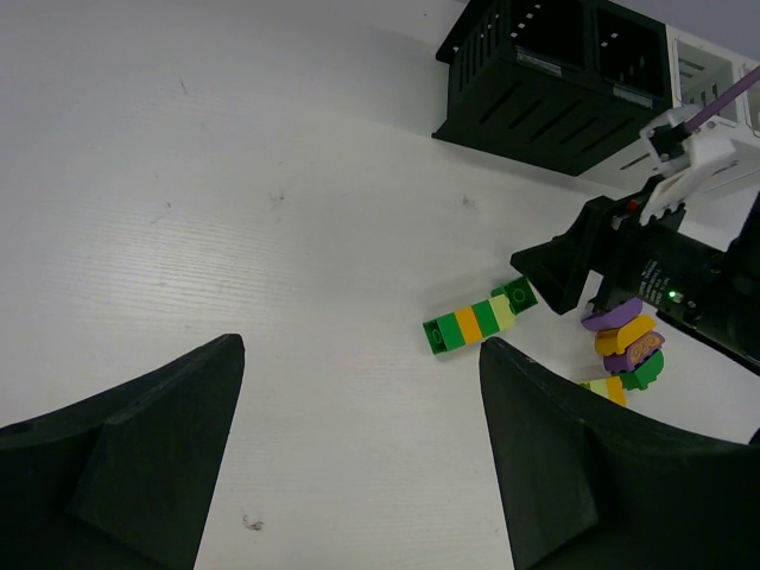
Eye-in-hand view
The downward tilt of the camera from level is 67 degrees.
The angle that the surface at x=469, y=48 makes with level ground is 84 degrees.
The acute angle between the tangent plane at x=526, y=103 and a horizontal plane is 89 degrees.
